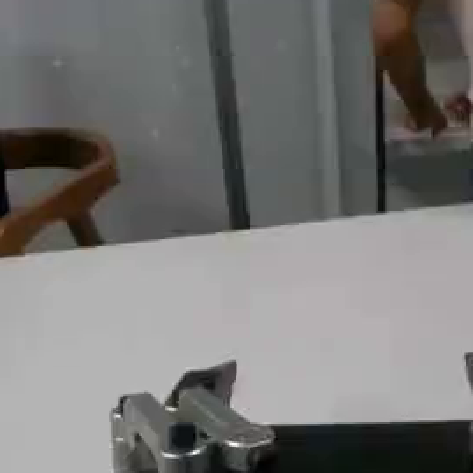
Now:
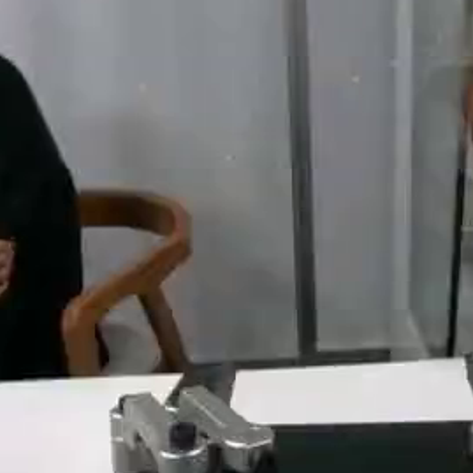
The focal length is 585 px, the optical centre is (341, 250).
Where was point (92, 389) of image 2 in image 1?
[24, 262]
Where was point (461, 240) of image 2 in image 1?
[384, 152]
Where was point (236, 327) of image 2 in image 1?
hidden
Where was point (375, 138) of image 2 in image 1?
[299, 70]
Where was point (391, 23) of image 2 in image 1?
out of view
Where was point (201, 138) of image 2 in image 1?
[121, 77]
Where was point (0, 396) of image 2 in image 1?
out of view
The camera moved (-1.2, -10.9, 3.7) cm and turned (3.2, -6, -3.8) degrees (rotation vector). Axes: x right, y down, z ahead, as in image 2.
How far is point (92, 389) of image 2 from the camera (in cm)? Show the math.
In image 1: (24, 262)
Lens distortion: small
Corrected for the turn = (24, 262) rotated by (-3.2, 6, 3.8) degrees = (98, 275)
Parallax in y = 275 - 389 = -114 px
Pixels from centre = 275 - 250 = 25 px
Depth = (focal length × move down - pixels from centre × move ahead) / parallax = (585 × (-10.9) - 25 × 3.7) / (-114) = (-6376.5 - 92.5) / (-114) = -6469 / (-114) = 56.7 cm
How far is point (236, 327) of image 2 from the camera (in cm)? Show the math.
In image 1: hidden, so can't triangulate
Estimated depth ≈ 194.8 cm
